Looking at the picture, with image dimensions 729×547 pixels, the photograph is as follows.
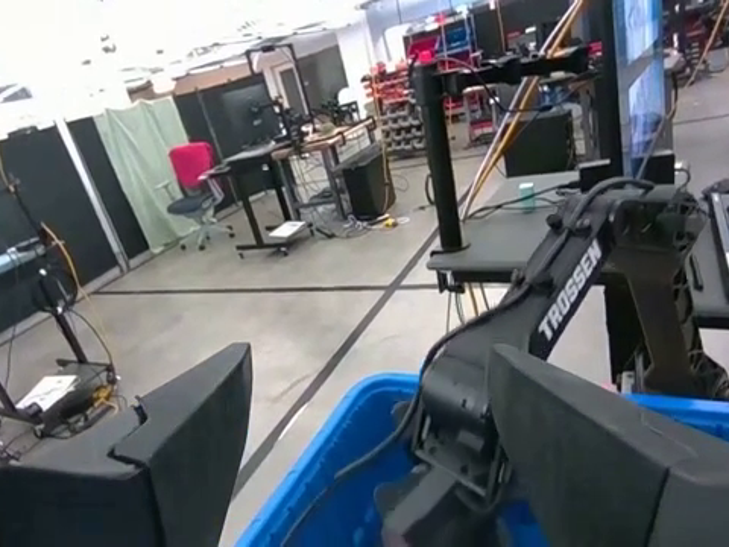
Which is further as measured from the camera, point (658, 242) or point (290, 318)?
point (290, 318)

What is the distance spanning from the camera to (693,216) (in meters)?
0.45

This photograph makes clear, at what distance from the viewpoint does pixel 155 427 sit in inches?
2.52

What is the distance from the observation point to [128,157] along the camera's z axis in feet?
16.42

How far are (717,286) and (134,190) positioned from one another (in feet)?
17.36

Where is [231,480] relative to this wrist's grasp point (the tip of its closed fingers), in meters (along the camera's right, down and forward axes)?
(-0.026, 0.018, -0.021)

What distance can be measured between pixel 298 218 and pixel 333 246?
804mm

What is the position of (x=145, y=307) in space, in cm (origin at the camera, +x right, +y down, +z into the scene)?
(-187.1, 29.2, 404.0)

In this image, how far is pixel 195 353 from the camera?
3.09m

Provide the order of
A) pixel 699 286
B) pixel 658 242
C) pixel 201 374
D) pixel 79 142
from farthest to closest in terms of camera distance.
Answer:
pixel 79 142 → pixel 699 286 → pixel 658 242 → pixel 201 374

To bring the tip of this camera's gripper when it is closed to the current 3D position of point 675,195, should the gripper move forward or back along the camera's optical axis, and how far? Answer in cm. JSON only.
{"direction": "forward", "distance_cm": 33.1}

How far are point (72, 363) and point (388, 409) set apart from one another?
10.279 feet

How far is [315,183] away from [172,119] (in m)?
1.77

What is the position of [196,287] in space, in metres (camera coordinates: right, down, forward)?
(-1.459, 0.126, 4.157)

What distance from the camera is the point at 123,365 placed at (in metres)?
3.18

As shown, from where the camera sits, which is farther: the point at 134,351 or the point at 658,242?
the point at 134,351

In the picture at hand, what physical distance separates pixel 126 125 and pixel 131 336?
2570 millimetres

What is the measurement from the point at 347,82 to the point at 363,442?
5.18 metres

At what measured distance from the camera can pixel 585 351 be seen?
219.4cm

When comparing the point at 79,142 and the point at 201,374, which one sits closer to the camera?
the point at 201,374

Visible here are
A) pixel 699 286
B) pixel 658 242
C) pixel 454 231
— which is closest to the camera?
pixel 658 242

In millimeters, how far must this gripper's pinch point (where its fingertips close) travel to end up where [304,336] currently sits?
2873

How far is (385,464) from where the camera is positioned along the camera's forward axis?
2.108 feet

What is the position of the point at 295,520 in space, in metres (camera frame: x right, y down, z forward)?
(-0.071, 0.251, 0.492)

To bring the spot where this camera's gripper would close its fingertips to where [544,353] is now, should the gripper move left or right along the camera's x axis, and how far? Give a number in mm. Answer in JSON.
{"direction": "right", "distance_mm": 127}

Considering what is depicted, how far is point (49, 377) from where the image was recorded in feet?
9.53

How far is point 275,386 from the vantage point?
2.54 metres
